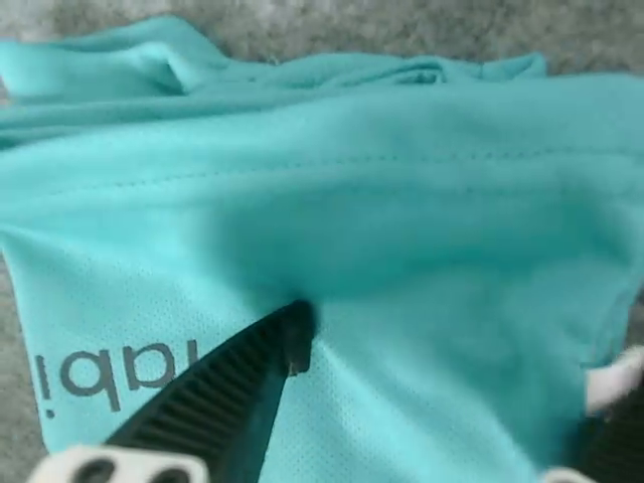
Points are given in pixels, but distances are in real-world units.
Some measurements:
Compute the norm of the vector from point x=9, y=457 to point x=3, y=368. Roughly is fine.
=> 3 centimeters.
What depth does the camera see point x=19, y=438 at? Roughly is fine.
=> 15 centimeters.
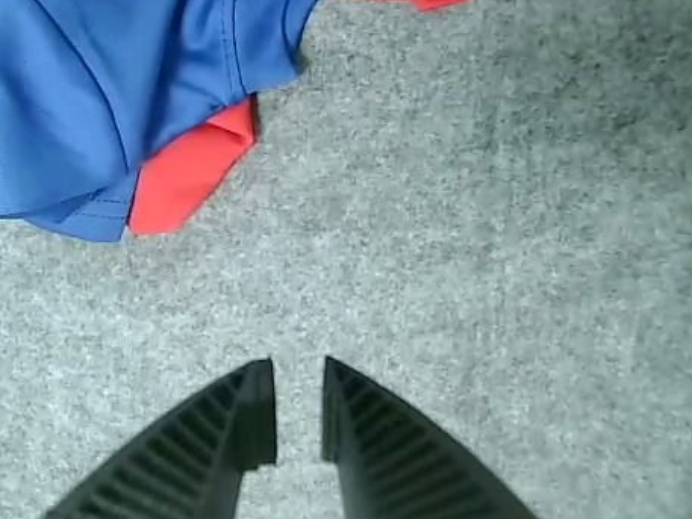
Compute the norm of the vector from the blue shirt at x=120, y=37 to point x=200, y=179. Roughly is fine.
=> 6 centimeters.
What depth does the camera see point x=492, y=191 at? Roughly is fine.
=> 25 centimeters.
